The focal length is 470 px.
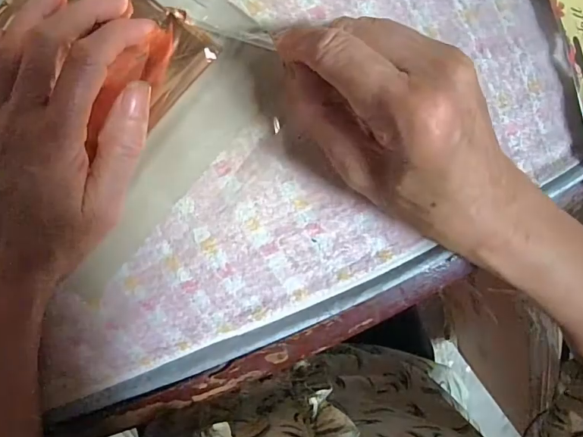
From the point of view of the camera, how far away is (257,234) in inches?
10.90

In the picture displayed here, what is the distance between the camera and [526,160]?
285mm

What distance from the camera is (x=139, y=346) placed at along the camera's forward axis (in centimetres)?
28.2

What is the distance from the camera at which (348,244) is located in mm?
284

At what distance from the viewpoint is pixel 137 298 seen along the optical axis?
0.276m

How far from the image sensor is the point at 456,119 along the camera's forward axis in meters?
0.166

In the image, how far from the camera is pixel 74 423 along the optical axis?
0.284 metres

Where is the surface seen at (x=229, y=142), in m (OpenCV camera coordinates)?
(-0.034, -0.043, 0.259)

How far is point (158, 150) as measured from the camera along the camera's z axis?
0.830 ft

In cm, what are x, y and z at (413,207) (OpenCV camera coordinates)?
(5.3, -0.5, 19.9)

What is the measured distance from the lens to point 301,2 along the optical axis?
24.6cm

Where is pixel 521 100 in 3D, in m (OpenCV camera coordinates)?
(0.156, -0.076, 0.275)
